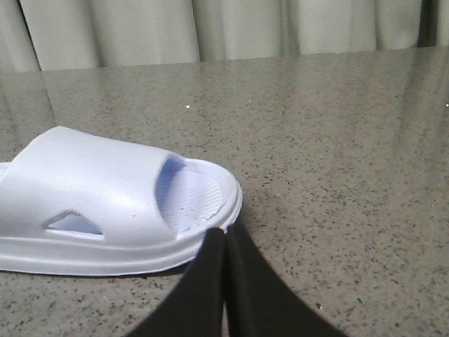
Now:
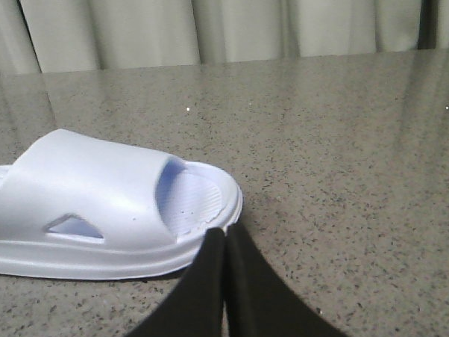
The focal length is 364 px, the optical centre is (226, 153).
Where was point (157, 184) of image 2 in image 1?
[157, 181]
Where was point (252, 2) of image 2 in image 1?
[252, 0]
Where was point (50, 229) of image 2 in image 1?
[49, 225]
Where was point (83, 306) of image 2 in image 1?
[82, 302]
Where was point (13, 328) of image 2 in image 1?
[13, 323]
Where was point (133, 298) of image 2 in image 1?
[132, 294]
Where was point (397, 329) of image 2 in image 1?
[397, 325]
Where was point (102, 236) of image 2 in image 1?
[102, 232]
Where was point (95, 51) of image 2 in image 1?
[94, 49]
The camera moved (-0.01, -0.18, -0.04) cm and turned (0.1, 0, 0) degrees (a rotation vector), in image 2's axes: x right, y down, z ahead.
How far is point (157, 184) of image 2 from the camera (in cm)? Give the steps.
Same point in image 1: (157, 181)
Lens distortion: small
Corrected for the turn = (157, 181) rotated by (-0.1, 0, 0) degrees = (157, 182)
Disparity in y = 182 - 184 = -2 px, too small to triangulate
Depth by eye ≈ 21.1 cm
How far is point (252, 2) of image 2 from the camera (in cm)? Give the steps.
Same point in image 1: (252, 0)
Lens distortion: small
Corrected for the turn = (252, 0) rotated by (-0.1, 0, 0) degrees = (252, 1)
Disparity in y = 1 - 2 = -1 px, too small to triangulate
Depth by eye ≈ 56.1 cm
